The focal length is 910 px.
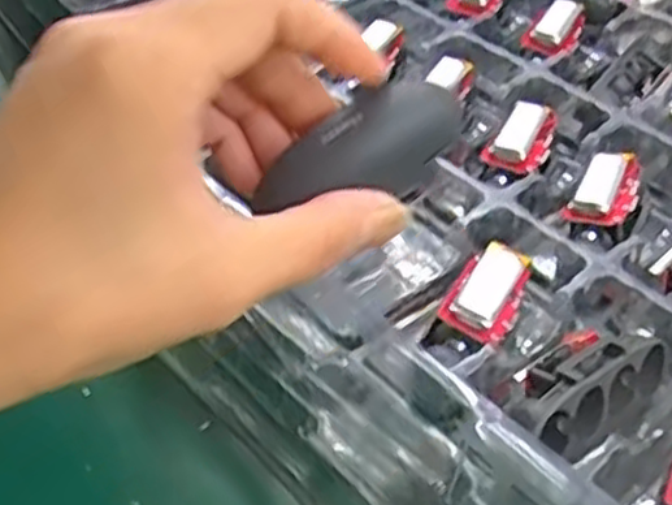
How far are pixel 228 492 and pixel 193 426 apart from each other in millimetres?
33

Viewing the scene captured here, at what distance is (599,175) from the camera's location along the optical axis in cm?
32.1

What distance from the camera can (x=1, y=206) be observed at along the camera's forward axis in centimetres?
19.8

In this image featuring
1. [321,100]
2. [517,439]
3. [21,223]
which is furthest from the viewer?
[321,100]

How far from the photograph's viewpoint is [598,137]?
0.335 m

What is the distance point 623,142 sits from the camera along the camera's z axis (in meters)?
0.337

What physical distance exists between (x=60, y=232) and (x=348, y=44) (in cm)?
9.4

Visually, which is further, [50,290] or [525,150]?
[525,150]

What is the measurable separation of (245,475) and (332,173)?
0.454 feet

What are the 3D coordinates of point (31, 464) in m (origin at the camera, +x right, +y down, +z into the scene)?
(-0.115, 0.080, 0.345)

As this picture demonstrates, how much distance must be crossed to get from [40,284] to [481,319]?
0.134 metres

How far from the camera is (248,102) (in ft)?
0.862

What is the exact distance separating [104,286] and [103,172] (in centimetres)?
2.5

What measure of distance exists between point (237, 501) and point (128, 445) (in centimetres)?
5.0

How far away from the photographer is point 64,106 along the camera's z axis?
19.7 cm

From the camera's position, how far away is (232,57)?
214 mm

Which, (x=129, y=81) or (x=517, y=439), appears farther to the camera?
(x=517, y=439)

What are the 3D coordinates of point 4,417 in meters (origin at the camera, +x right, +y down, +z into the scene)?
(-0.129, 0.064, 0.357)

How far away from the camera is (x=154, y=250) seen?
204 mm

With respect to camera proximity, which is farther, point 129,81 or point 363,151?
point 363,151

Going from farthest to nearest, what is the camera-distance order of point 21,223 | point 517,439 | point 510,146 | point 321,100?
point 510,146 > point 321,100 > point 517,439 > point 21,223

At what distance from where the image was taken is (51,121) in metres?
0.198

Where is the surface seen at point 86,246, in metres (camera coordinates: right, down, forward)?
(-0.054, -0.001, 0.197)
